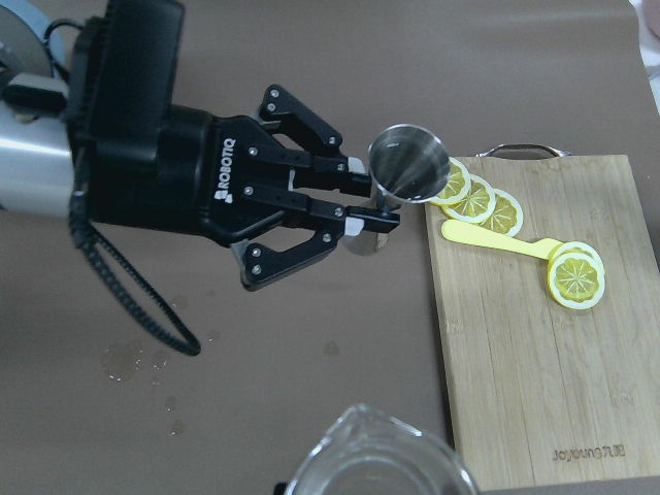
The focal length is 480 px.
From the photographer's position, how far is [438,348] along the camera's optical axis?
1.547 ft

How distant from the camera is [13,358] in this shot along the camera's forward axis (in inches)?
17.15

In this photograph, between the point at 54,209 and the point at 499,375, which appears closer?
the point at 54,209

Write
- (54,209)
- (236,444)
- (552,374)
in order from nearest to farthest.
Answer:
(54,209)
(236,444)
(552,374)

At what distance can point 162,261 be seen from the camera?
47.5 cm

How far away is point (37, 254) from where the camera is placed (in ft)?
1.533

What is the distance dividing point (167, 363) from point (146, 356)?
0.067ft

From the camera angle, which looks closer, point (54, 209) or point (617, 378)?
point (54, 209)

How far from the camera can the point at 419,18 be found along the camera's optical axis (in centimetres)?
60.0

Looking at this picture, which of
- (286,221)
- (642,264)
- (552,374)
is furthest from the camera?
(642,264)

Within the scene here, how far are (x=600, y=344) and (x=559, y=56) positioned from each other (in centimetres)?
36.1

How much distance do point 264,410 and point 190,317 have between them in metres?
0.114

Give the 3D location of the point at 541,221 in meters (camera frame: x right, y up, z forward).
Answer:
(0.223, 0.026, 0.506)

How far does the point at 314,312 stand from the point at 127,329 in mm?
178

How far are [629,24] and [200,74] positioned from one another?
1.803ft

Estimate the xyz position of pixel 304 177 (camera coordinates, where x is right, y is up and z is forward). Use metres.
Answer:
(-0.017, 0.044, 0.309)

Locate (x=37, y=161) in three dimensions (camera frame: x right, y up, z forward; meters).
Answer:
(-0.141, 0.041, 0.228)

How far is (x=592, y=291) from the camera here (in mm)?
477

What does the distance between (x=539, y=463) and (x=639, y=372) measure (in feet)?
0.455

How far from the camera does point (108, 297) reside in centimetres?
46.0

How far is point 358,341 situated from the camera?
0.466m

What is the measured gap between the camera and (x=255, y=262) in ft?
0.921

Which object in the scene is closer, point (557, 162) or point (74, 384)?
point (74, 384)
